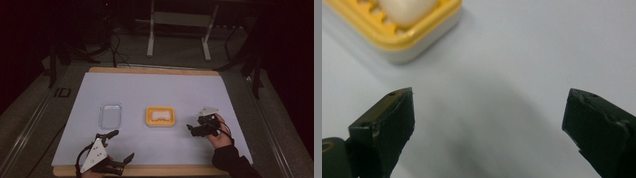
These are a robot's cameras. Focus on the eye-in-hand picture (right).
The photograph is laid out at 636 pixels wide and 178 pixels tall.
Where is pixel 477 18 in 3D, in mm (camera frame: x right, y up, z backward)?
(-2, 78, -212)

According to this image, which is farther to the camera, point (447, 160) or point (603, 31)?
point (603, 31)

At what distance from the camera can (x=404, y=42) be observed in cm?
14.3

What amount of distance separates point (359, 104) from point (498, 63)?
131mm

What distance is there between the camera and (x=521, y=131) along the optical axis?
171 millimetres

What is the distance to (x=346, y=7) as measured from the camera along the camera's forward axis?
0.143 m

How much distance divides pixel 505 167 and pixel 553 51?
0.137 metres

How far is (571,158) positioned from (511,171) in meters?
0.058

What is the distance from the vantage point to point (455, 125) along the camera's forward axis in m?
0.160

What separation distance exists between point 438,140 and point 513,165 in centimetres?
6.5

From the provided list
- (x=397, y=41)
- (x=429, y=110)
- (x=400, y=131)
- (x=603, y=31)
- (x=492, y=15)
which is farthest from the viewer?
(x=603, y=31)

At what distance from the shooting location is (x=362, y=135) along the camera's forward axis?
60mm

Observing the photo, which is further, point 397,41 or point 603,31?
point 603,31

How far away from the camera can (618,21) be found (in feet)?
0.853

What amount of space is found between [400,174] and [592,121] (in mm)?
130

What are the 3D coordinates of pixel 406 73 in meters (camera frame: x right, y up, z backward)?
(-0.066, 0.013, -0.169)

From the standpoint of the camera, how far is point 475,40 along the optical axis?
201mm

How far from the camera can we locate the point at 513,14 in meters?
0.227

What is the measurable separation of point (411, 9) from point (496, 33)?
3.68 inches

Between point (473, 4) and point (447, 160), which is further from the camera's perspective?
point (473, 4)

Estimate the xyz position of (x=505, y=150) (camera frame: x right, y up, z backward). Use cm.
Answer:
(2.2, -5.2, -16.1)

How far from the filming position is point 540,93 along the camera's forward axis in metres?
0.191

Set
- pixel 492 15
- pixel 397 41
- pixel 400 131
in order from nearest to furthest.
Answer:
pixel 400 131, pixel 397 41, pixel 492 15
